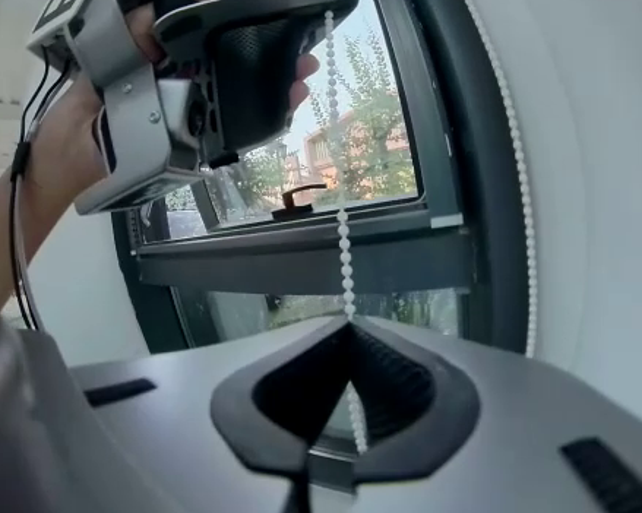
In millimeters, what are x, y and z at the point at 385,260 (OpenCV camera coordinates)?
(74, 6, 250)

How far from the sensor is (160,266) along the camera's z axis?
1.519ft

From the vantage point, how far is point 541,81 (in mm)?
63

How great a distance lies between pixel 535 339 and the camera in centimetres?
14.1

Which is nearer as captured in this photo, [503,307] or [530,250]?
[530,250]

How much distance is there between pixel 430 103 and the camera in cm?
16.7

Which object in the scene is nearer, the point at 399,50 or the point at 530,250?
the point at 530,250

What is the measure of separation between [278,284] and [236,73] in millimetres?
267

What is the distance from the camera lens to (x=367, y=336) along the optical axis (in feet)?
0.302

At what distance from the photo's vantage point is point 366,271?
0.863ft

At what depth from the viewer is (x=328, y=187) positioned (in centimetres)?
48.6

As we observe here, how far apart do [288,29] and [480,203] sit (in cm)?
19.8

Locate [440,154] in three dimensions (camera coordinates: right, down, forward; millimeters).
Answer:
(116, -97, 178)

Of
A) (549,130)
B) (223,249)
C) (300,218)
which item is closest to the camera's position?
(549,130)

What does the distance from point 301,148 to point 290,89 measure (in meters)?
0.402

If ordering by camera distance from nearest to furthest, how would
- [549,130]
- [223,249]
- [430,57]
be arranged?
[549,130], [430,57], [223,249]

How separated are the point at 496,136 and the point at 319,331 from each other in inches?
7.50

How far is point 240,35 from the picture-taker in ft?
0.276

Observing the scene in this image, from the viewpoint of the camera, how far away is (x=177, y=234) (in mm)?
628

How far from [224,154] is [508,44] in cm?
21.3

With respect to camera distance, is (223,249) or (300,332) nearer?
(300,332)

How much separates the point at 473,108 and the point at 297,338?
206 millimetres

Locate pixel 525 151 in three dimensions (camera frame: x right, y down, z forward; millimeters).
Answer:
(154, -72, 111)
